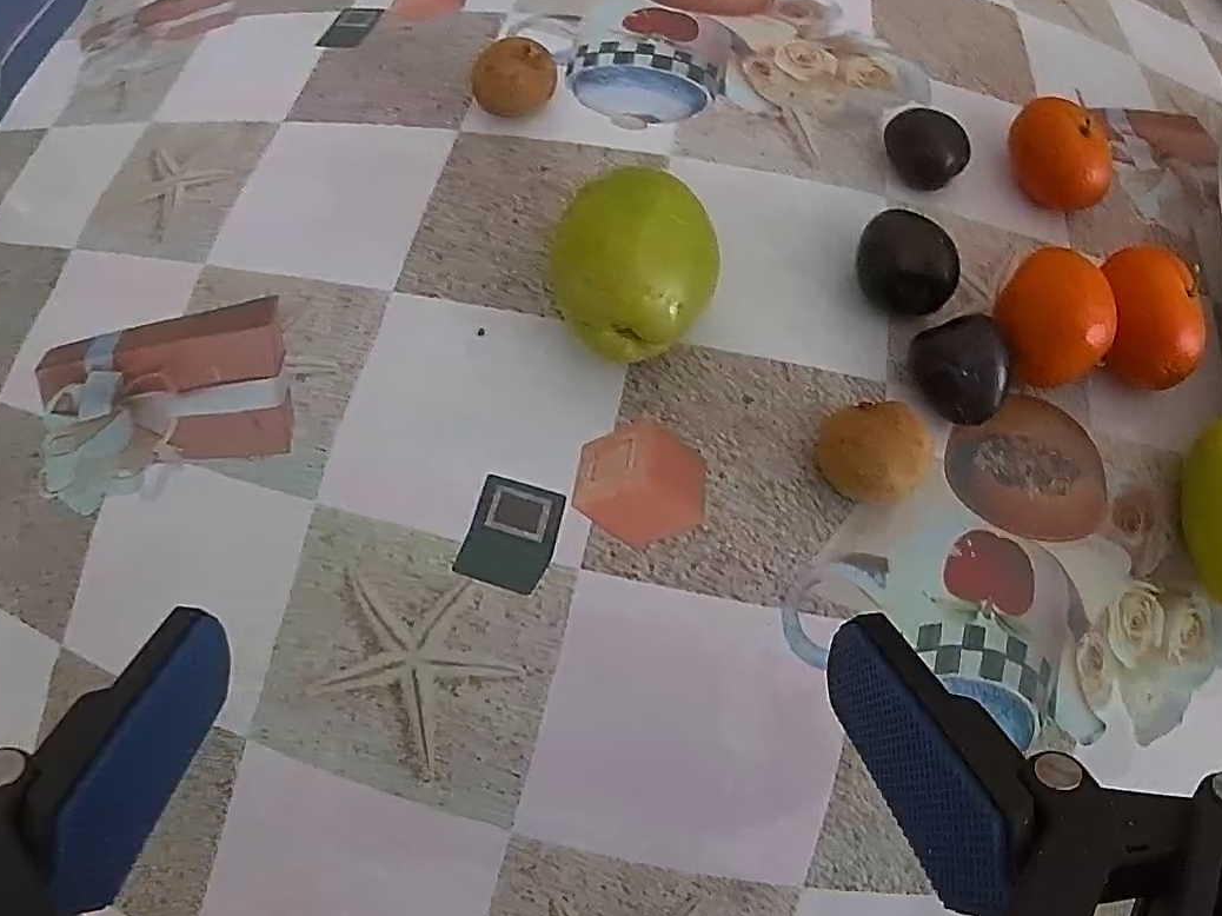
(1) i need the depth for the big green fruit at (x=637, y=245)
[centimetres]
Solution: About 15.1 centimetres.
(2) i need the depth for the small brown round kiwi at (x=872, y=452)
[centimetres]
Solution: About 14.3 centimetres.
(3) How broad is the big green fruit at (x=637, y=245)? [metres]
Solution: It measures about 0.039 metres.
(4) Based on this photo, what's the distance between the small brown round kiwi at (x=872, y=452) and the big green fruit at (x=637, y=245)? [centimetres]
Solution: The distance is about 6.8 centimetres.
